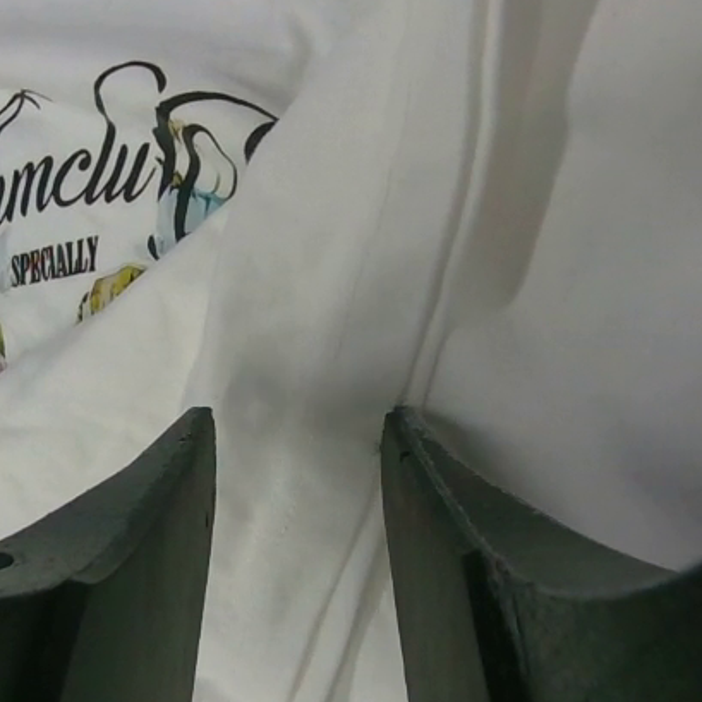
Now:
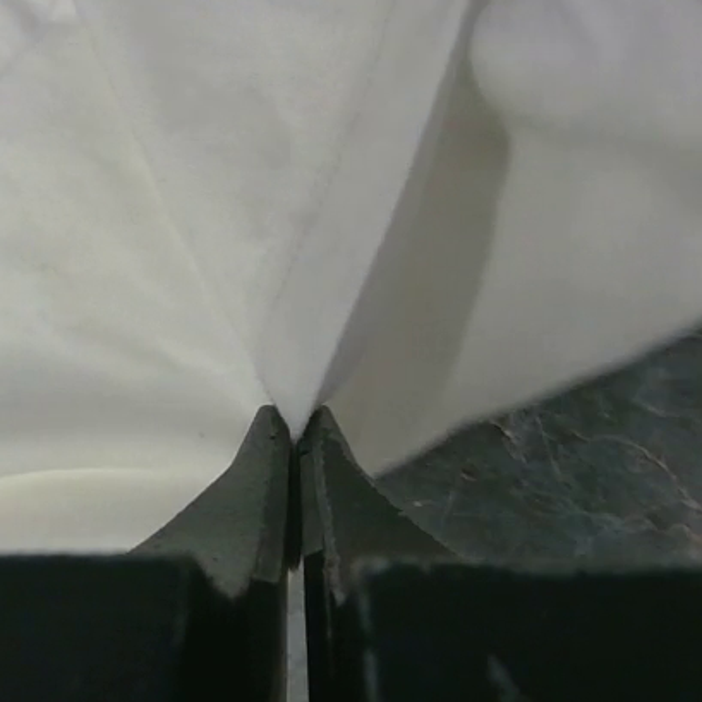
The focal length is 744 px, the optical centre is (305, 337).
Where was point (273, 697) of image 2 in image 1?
on the gripper
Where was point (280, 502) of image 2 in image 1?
on the gripper
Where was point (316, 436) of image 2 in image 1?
on the gripper
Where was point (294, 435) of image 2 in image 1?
on the gripper
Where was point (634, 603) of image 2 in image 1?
on the gripper
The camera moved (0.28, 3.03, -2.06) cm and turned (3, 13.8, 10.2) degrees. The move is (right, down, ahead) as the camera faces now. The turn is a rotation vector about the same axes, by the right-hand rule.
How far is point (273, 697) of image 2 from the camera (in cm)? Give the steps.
In image 1: it moves with the camera, so can't triangulate
Depth ≈ 6.0 cm
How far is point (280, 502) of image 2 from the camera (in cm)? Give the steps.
In image 1: it moves with the camera, so can't triangulate
Depth ≈ 9.5 cm
